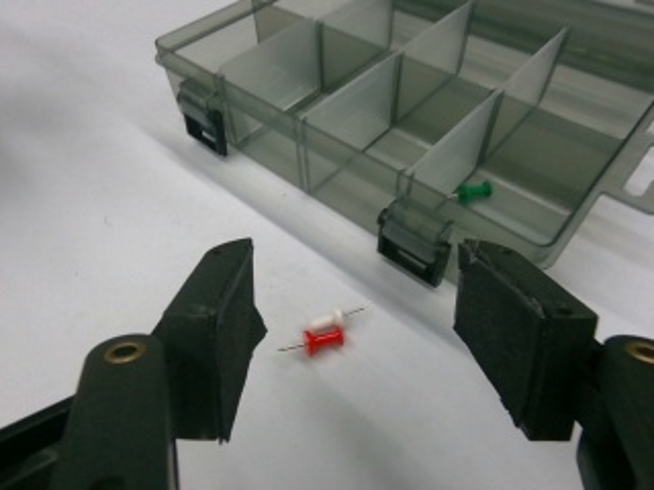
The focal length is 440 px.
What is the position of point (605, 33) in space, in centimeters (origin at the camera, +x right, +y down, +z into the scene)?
(17.2, -13.1, 27.6)

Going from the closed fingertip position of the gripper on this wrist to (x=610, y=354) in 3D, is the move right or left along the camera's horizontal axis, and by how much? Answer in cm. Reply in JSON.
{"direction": "right", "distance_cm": 3.4}

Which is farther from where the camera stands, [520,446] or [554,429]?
[520,446]

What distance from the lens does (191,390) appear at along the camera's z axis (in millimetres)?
70

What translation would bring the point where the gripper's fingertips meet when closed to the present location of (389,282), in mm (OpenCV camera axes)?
(17, 6, 58)

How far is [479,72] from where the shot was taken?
25.3 cm

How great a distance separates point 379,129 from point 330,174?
56mm

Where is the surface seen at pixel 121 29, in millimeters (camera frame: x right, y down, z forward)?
(-144, -151, 305)

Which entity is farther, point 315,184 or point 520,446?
point 315,184

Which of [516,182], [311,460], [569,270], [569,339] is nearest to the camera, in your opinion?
[569,339]

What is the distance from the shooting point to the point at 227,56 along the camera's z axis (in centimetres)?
23.6

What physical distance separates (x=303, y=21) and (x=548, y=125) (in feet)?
0.395

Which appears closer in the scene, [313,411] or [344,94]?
[313,411]

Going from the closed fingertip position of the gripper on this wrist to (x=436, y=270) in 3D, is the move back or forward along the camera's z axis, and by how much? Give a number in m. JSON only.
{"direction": "forward", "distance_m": 0.042}

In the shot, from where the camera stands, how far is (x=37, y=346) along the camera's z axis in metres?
0.157

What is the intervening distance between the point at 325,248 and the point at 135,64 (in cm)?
19.2

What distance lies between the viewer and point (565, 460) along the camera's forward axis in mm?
132

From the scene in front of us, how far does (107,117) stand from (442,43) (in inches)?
7.19

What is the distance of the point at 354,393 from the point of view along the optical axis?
14.5cm

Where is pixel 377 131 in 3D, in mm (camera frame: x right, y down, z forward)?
(24, -55, 216)

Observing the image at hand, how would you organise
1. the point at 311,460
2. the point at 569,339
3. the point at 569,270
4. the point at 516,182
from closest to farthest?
1. the point at 569,339
2. the point at 311,460
3. the point at 569,270
4. the point at 516,182

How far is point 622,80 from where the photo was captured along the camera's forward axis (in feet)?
0.666

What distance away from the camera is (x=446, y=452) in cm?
13.4

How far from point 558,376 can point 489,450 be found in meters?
0.076

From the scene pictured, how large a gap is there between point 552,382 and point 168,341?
0.061 m

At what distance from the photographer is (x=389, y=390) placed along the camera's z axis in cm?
14.5

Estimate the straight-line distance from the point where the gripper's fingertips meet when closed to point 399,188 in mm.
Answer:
50
